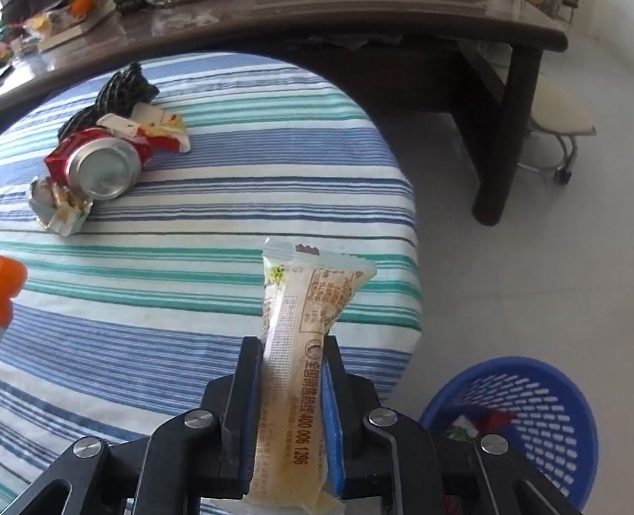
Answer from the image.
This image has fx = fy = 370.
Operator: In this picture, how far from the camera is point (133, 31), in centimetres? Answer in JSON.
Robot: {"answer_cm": 51.9}
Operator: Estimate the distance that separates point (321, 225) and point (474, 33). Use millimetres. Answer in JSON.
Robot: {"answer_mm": 448}
